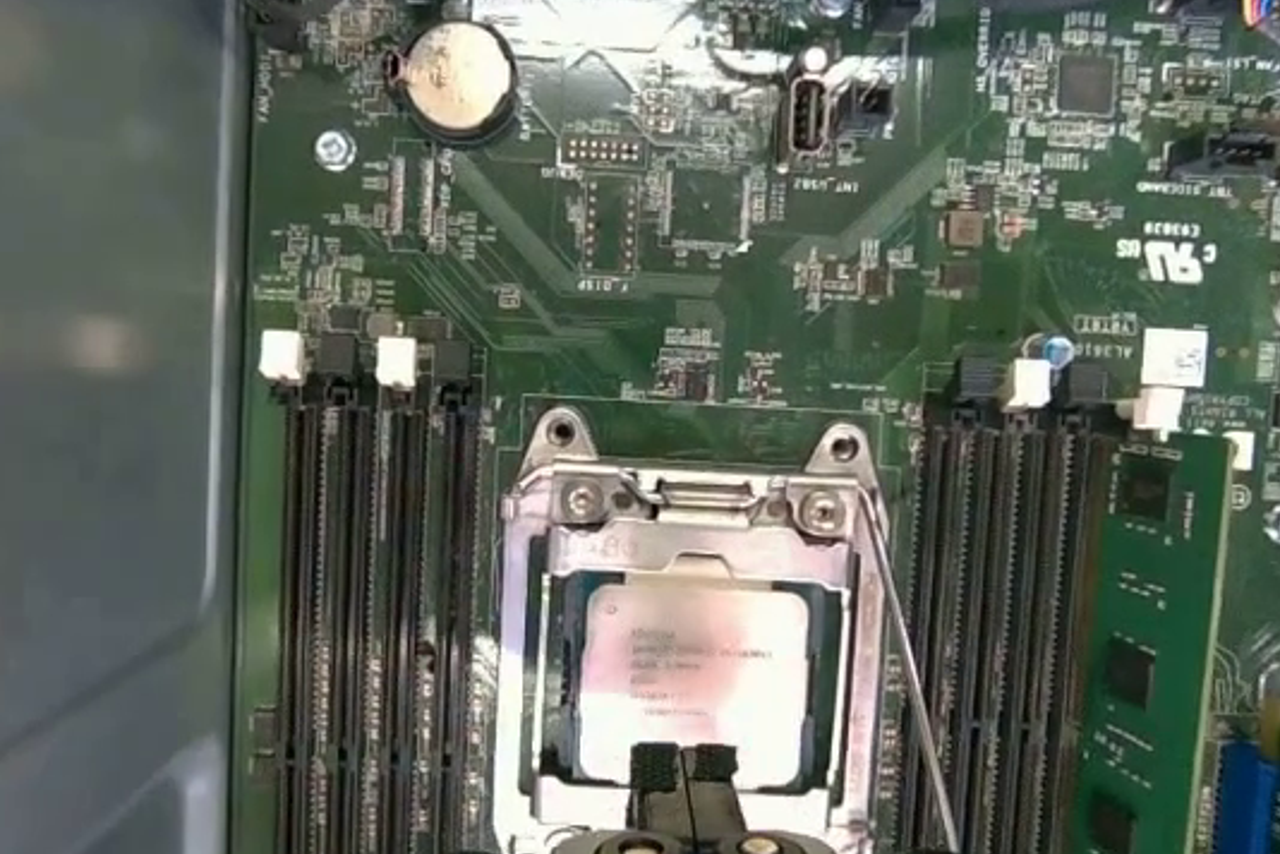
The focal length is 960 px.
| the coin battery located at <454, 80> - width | 2.2 cm. |
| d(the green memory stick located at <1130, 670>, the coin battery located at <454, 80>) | 16.6 cm. |
